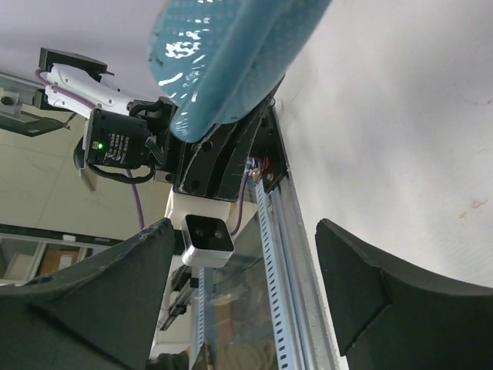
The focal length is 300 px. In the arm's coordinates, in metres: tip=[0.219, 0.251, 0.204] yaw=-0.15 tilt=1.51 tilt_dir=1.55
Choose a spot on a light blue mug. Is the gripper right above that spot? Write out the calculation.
Light blue mug: at (219, 53)
Where the gripper would land: (475, 269)
Error right in the picture ≈ 0.049 m (measured in the arm's xy plane; from this camera angle, the point appears left of the landing spot)
Error up in the picture ≈ 0.051 m
Picture right, in the arm's axes = (cos(yaw), sin(yaw)) = (cos(-0.15), sin(-0.15)) = (0.989, -0.149)
Picture up, in the arm's axes = (-sin(yaw), cos(yaw)) = (0.149, 0.989)
Move = error right · picture right + error up · picture up = 0.049 · (0.989, -0.149) + 0.051 · (0.149, 0.989) = (0.056, 0.043) m
New position = tip + move = (0.219, 0.251) + (0.056, 0.043) = (0.275, 0.294) m
Distance to move = √(0.056² + 0.043²) = 0.071 m
Lined up (within 0.02 m)? 0.071 ≥ 0.02, so no
